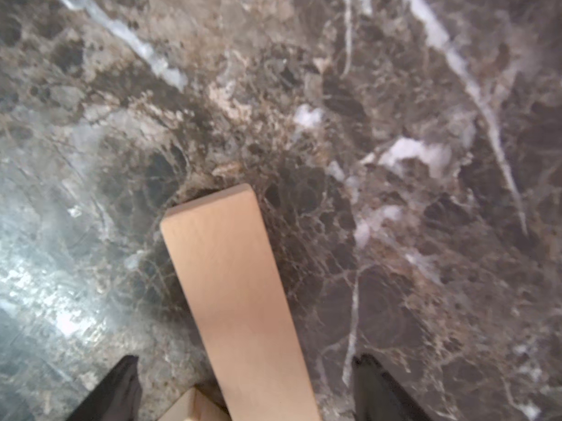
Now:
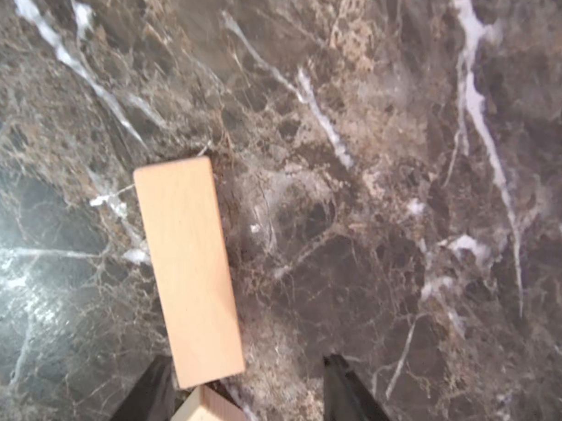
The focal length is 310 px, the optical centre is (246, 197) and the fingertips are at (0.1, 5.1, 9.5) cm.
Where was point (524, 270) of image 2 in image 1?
[514, 166]
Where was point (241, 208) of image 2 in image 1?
[45, 190]
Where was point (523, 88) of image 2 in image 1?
out of view
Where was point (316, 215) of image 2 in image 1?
[158, 171]
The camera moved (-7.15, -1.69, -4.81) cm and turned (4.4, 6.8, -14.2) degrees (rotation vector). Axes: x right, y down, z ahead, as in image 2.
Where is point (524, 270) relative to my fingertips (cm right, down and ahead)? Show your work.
Match in image 1: (514, 166)
Lens distortion: small
Without the rotation = (514, 166) rotated by (-4.4, -6.8, 14.2) degrees = (453, 248)
Shift in x = 453 - 524 = -71 px
Pixels from centre = 453 - 246 = 207 px
Depth = (focal length * move right - pixels from centre * move ahead) / shift = (310 * (-7.15) - 207 * (-4.81)) / (-71) = (-2216.5 - (-995.67)) / (-71) = -1220.83 / (-71) = 17.2 cm
Right of the camera ~ 15.5 cm
Down from the camera ~ 3.8 cm
From the fingertips = (right, down, depth) - fingertips = (15.5, 3.8, 17.2) - (0.1, 5.1, 9.5) = (15.4, -1.3, 7.7) cm
Between the fingers? no
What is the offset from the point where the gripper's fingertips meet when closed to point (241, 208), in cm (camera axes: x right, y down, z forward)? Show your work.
Match in image 1: (45, 190)
Lens distortion: small
Without the rotation = (45, 190) rotated by (-4.4, -6.8, 14.2) degrees = (-4, 156)
Shift in x = -4 - 241 = -245 px
Pixels from centre = -4 - 246 = -250 px
Depth = (focal length * move right - pixels from centre * move ahead) / shift = (310 * (-7.15) - (-250) * (-4.81)) / (-245) = (-2216.5 - 1202.5) / (-245) = -3419 / (-245) = 14.0 cm
Right of the camera = (x - centre x) * depth / focal length = (241 - 246) * 14.0 / 310 = -0.2 cm
Down from the camera = (y - centre y) * depth / focal length = (208 - 197) * 14.0 / 310 = 0.5 cm
From the fingertips = (right, down, depth) - fingertips = (-0.2, 0.5, 14.0) - (0.1, 5.1, 9.5) = (-0.3, -4.6, 4.5) cm
Between the fingers? no
